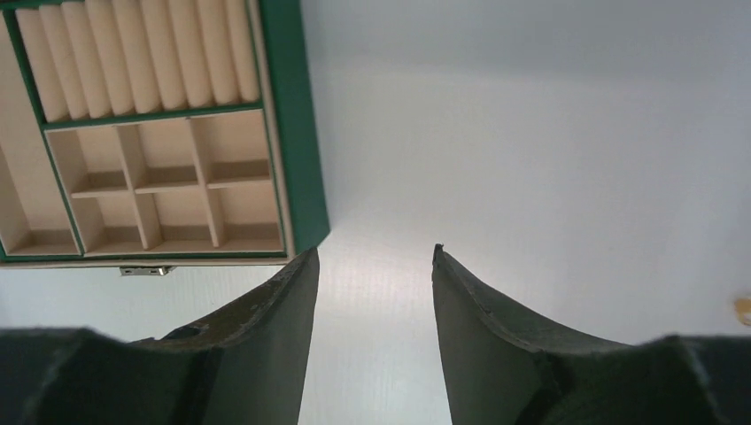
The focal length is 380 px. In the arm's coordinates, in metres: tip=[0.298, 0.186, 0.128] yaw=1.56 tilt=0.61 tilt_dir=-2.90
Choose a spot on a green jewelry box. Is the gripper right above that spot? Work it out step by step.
Green jewelry box: at (160, 163)
Going straight down, the gripper lands at: (405, 185)
Offset right in the picture ≈ -0.149 m
Offset up in the picture ≈ 0.018 m
Picture right, in the arm's axes = (cos(yaw), sin(yaw)) = (cos(1.56), sin(1.56)) = (0.011, 1.000)
Picture up, in the arm's axes = (-sin(yaw), cos(yaw)) = (-1.000, 0.011)
Move = offset right · picture right + offset up · picture up = -0.149 · (0.011, 1.000) + 0.018 · (-1.000, 0.011) = (-0.020, -0.149) m
New position = tip + move = (0.298, 0.186) + (-0.020, -0.149) = (0.278, 0.037) m
Length of the move = √((-0.020)² + (-0.149)²) = 0.150 m
Lined up (within 0.02 m)? 0.150 ≥ 0.02, so no
